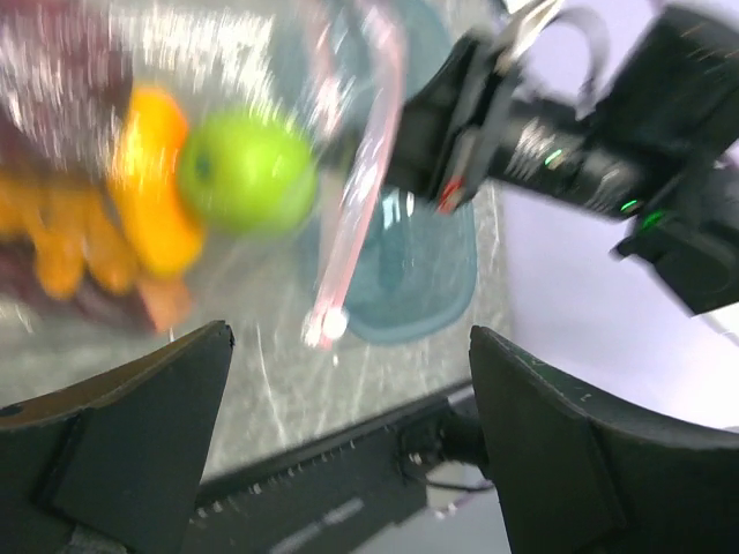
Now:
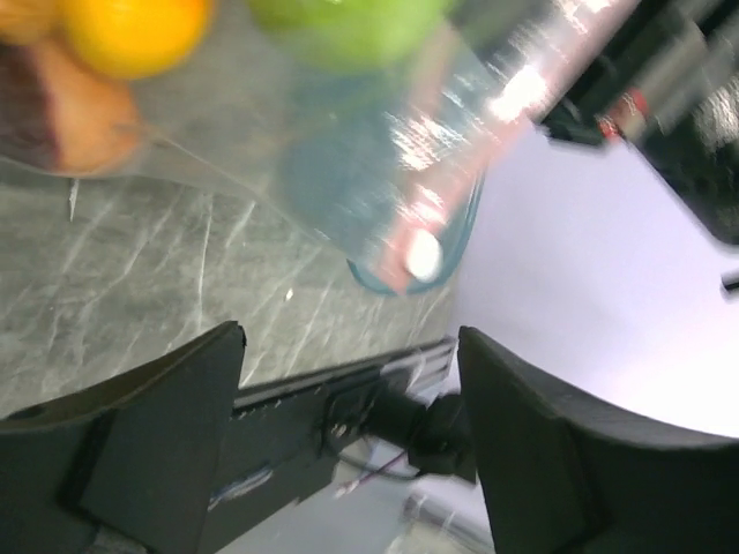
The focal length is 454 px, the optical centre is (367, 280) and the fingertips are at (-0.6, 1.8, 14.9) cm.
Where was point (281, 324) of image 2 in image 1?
[335, 383]
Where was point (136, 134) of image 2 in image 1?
[189, 302]
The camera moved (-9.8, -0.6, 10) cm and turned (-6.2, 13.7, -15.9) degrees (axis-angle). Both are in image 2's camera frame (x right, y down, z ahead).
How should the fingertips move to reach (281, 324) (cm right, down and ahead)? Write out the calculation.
Match in image 1: (335, 383)
Lens distortion: small
Corrected for the turn = (335, 383) rotated by (6.2, -13.7, 15.9) degrees = (203, 308)
Parallax in x = 203 - 281 = -78 px
Pixels from centre = 203 - 367 = -164 px
Depth = (focal length × move right - pixels from centre × move ahead) / parallax = (454 × (-9.8) - (-164) × 10) / (-78) = (-4449.2 - (-1640)) / (-78) = -2809.2 / (-78) = 36.0 cm
Right of the camera = (x - centre x) × depth / focal length = (281 - 367) × 36.0 / 454 = -6.8 cm
Down from the camera = (y - centre y) × depth / focal length = (324 - 280) × 36.0 / 454 = 3.5 cm
Offset = (right, down, depth) - fingertips = (-6.8, 3.5, 36.0) - (-0.6, 1.8, 14.9) = (-6.2, 1.7, 21.1) cm
Between the fingers? no
